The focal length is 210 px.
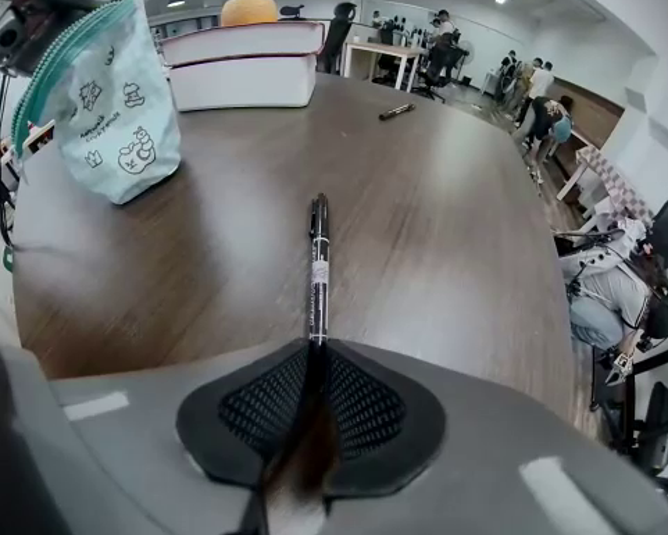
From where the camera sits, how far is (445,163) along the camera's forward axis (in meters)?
0.23

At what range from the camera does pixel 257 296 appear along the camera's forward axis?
127 millimetres

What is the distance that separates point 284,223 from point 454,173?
0.22 m

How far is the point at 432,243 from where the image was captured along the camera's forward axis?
16.3 centimetres

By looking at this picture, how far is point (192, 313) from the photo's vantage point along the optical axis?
115 mm

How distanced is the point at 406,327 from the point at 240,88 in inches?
16.11

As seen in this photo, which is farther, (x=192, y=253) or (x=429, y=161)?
(x=429, y=161)

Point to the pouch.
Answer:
[107, 102]

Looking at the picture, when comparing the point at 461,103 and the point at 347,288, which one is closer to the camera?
the point at 347,288

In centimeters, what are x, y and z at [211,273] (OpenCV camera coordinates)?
(-8.3, 0.5, 13.0)

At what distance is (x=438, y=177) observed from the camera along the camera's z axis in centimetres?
21.6

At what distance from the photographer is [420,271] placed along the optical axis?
14.8 centimetres

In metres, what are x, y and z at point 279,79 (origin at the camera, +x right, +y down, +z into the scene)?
(-0.084, -0.298, 0.250)

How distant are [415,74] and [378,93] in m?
3.65

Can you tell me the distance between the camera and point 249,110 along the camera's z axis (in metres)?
0.28

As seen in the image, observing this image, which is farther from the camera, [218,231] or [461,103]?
[461,103]

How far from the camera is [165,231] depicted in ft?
0.47

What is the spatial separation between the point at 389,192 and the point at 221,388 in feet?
0.64
